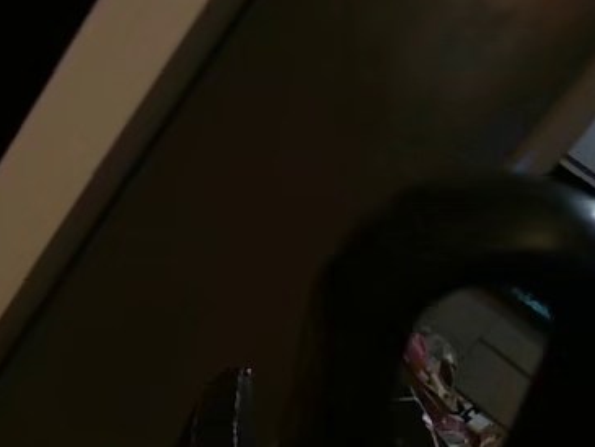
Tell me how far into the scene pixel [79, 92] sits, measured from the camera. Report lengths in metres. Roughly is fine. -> around 0.96 m
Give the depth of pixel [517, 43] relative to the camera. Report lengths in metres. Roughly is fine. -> around 1.01 m
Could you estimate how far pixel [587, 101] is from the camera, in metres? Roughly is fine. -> around 1.01 m
